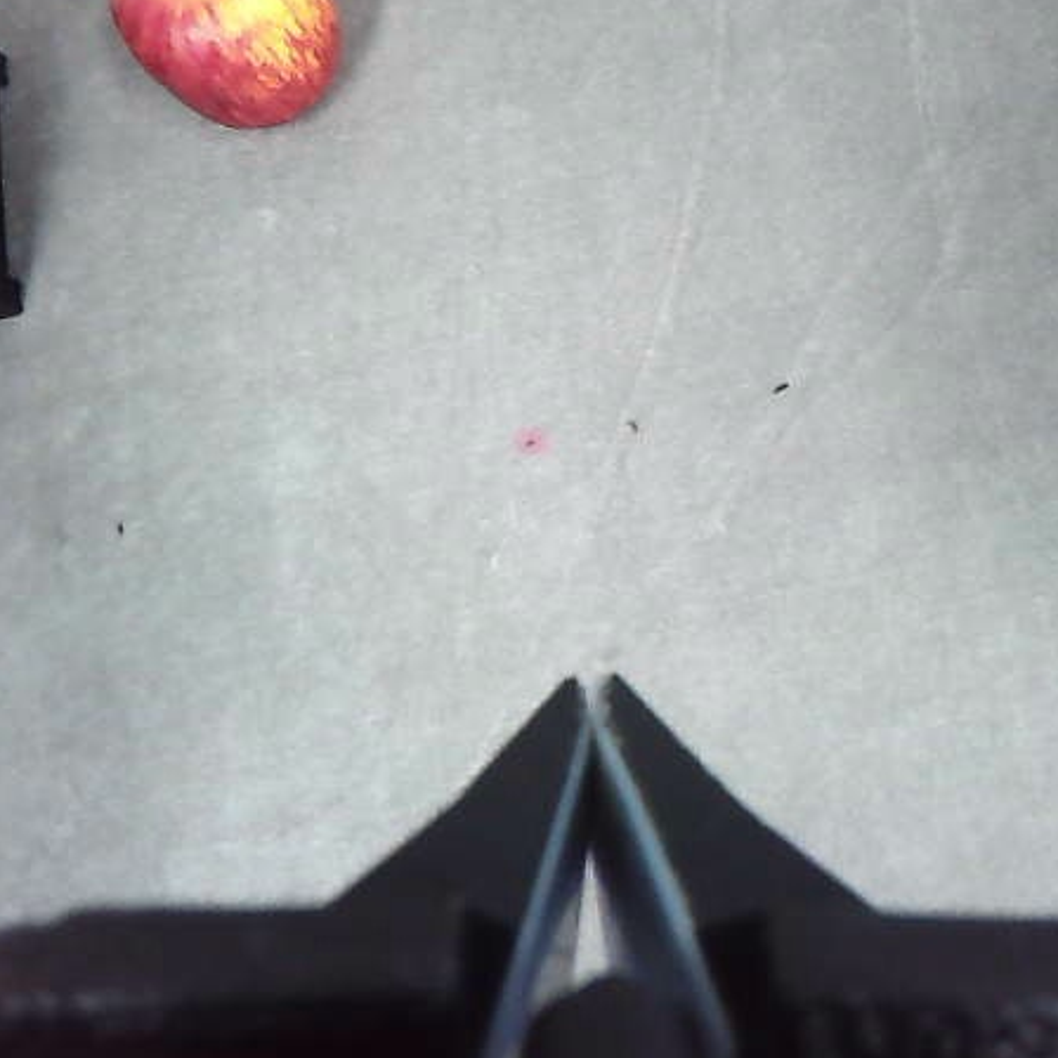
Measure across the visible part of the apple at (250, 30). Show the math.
Real size: about 7.4 cm
Edges: (119, 30), (338, 30)
Size in pixels = 338 - 119 = 219 px
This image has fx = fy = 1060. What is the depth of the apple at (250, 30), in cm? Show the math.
Distance from the camera = focal length * real size / size in pixels = 1060 * 7.4 / 219 = 35.8 cm
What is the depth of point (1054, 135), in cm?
36.3
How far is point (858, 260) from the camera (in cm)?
36.7
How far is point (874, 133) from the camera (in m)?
0.375
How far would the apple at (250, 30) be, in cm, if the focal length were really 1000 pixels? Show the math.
Distance from the camera = focal length * real size / size in pixels = 1000 * 7.4 / 219 = 33.8 cm
